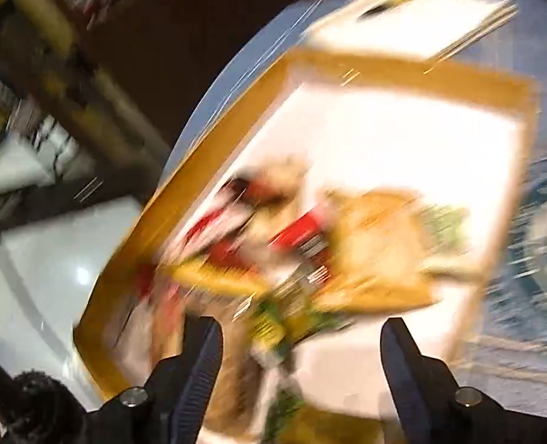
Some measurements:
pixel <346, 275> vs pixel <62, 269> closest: pixel <346, 275>
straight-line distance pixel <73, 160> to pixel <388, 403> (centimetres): 255.3
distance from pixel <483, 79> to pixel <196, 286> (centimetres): 23.9
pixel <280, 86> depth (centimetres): 33.8
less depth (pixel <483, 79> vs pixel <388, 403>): pixel <388, 403>
